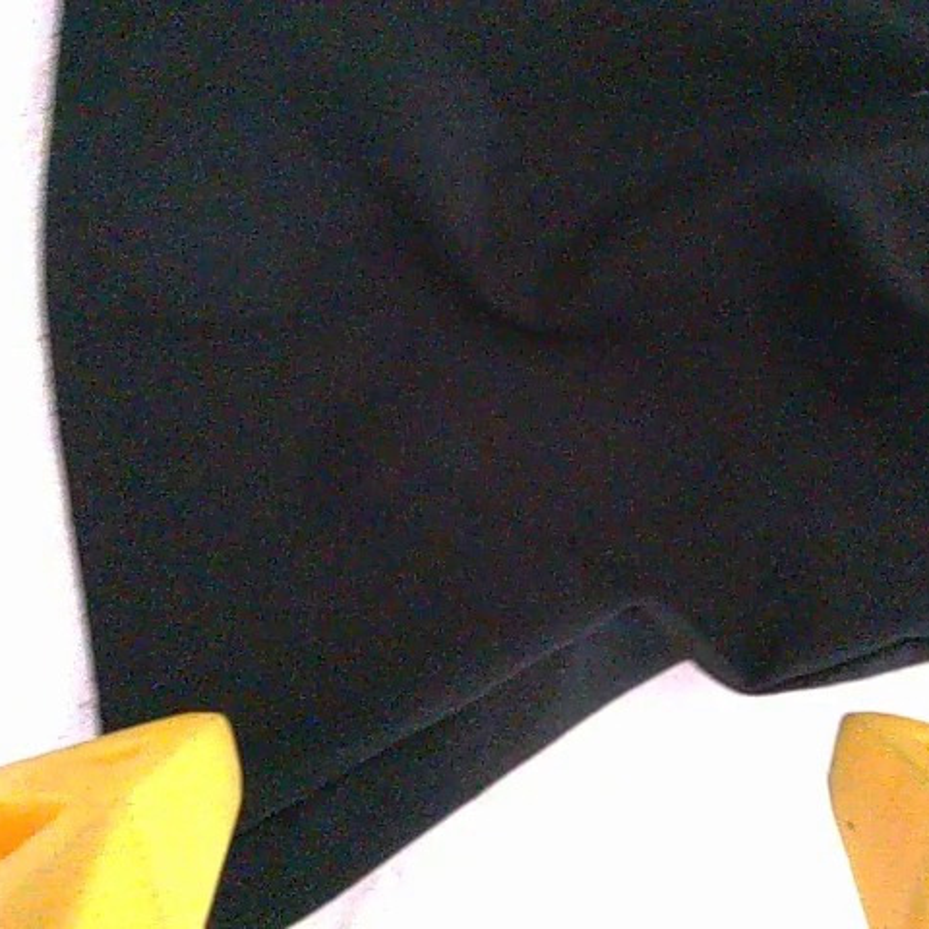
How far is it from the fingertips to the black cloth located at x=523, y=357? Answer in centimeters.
approximately 14.1 cm
